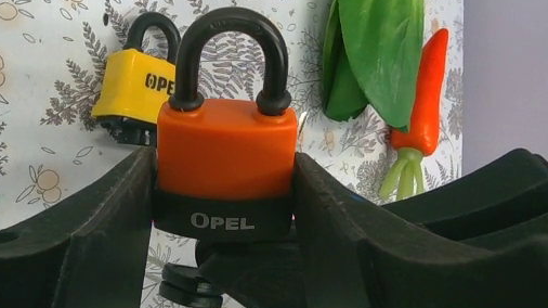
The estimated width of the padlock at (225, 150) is 4.0 cm.
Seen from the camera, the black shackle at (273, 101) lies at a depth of 12.4 cm.
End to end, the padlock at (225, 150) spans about 7.1 cm.
